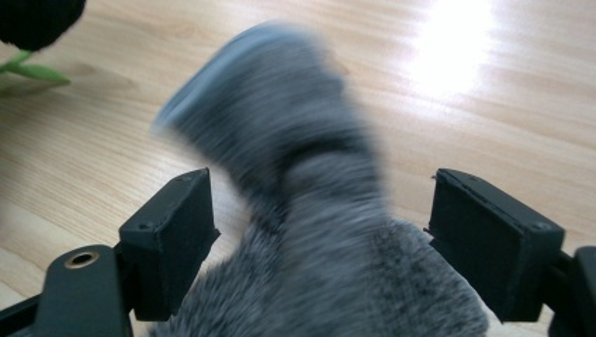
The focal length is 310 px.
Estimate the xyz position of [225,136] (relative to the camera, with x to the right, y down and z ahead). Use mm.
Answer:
(-26, -11, 110)

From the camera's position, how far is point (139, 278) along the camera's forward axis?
0.07 meters

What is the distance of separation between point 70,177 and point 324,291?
158 mm

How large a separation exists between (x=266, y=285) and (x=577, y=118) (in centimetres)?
19.6

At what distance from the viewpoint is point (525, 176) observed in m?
0.16

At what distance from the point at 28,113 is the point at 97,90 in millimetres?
43

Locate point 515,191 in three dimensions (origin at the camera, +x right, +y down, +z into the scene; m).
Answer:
(0.109, 0.012, 0.152)

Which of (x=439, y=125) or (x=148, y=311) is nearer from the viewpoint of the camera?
(x=148, y=311)

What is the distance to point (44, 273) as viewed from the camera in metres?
0.14

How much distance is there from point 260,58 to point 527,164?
0.487ft

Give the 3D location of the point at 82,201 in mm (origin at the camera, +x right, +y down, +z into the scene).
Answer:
(-112, 17, 158)

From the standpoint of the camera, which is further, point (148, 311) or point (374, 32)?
point (374, 32)

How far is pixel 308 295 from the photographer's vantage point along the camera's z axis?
86mm

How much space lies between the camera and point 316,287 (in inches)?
3.32

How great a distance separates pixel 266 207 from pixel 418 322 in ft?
0.21

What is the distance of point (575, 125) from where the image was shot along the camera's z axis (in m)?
0.17

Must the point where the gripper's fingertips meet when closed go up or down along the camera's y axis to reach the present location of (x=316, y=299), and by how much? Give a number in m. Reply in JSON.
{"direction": "down", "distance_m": 0.032}

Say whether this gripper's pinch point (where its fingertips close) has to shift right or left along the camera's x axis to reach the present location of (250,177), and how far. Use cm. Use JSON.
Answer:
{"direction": "left", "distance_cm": 2.6}

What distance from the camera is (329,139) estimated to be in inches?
4.12

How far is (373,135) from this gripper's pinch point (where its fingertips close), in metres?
0.07

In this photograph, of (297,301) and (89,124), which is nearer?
(297,301)

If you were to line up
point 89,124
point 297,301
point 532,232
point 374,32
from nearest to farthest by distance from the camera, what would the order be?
point 532,232 → point 297,301 → point 89,124 → point 374,32

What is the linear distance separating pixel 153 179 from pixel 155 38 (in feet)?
0.40

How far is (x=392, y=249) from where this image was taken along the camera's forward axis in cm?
10.6

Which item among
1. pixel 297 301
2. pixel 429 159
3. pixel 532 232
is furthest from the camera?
pixel 429 159

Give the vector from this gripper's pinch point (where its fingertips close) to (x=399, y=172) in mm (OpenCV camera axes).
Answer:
(45, -5, 48)

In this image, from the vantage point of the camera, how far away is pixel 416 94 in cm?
18.6
